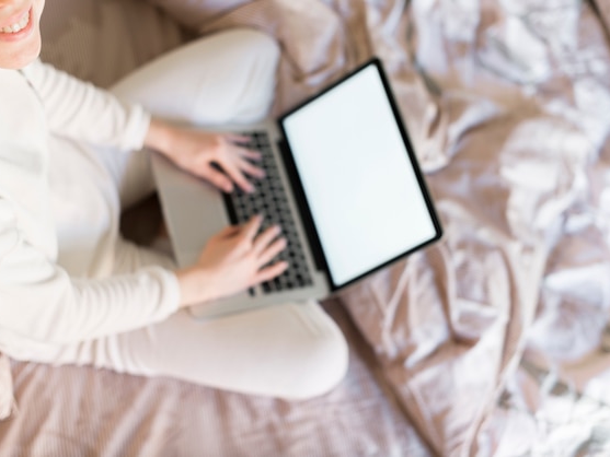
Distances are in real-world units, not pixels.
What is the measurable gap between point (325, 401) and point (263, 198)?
0.31 meters

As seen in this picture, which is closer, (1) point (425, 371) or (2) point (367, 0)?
(1) point (425, 371)

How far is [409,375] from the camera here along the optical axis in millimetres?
921

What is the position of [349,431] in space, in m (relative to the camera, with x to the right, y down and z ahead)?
(0.06, 0.29, 0.92)

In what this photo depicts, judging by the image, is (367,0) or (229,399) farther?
(367,0)

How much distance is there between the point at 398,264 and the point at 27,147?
20.2 inches

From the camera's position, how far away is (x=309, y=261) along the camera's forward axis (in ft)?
3.11

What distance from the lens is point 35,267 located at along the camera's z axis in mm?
692

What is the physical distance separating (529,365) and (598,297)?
0.15m

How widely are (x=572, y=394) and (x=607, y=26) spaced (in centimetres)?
65

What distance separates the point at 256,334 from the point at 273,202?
20 centimetres

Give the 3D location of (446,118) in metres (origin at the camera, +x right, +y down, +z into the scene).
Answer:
(0.22, -0.17, 1.04)

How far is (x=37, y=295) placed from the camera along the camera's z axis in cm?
69

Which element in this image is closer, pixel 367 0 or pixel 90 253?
pixel 90 253

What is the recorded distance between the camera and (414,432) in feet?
3.07

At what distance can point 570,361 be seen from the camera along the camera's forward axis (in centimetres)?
92

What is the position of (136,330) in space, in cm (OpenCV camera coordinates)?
(-23, 14, 89)

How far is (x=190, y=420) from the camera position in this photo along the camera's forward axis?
2.95 ft

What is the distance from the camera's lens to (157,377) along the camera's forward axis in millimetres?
923

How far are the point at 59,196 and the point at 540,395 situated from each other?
69 centimetres

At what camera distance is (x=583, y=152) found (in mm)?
1010
